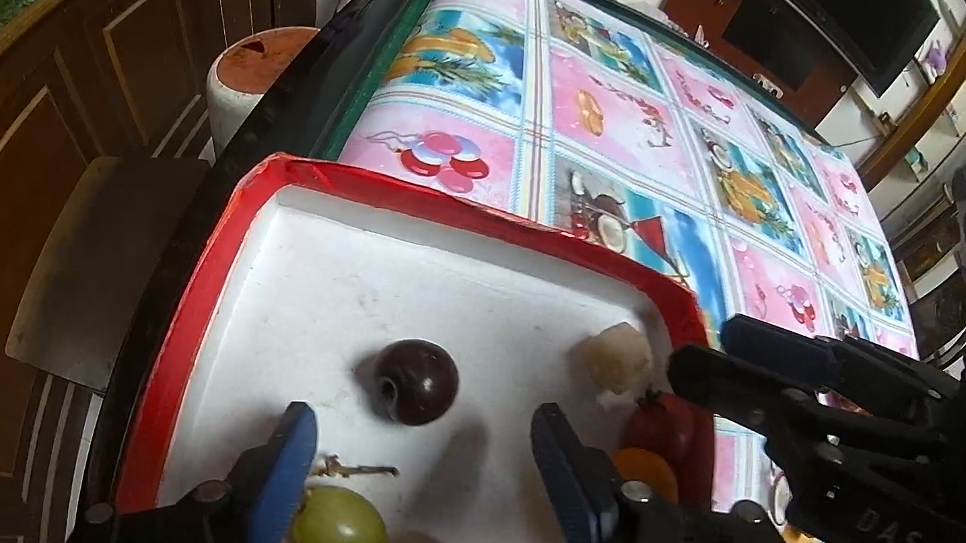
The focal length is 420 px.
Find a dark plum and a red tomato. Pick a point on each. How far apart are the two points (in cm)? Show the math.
Dark plum: at (417, 381), depth ≈ 12.2 cm
Red tomato: at (665, 425), depth ≈ 13.2 cm
Offset across the image ≈ 9.5 cm
Depth offset = 13.2 - 12.2 = 1.0 cm
Total distance = √(offset across the image² + depth offset²) = √(9.5² + 1.0²) = 9.6 cm
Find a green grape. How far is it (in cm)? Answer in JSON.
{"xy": [340, 526], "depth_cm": 10.0}
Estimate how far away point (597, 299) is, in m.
0.178
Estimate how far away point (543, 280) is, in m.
0.174
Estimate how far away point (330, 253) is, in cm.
16.0
